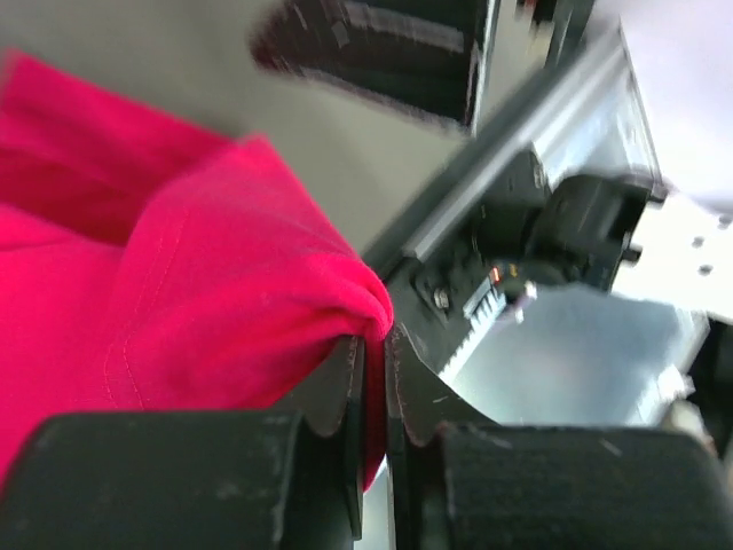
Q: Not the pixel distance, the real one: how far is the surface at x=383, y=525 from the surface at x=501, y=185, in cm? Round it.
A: 41 cm
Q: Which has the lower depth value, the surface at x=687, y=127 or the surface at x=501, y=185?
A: The surface at x=501, y=185
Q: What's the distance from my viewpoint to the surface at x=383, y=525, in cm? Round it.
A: 7 cm
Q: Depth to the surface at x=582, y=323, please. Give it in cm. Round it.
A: 59 cm
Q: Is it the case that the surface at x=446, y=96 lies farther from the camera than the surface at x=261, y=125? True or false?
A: False
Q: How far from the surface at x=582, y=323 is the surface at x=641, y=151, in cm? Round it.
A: 25 cm
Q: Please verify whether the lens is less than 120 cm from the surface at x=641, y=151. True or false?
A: True
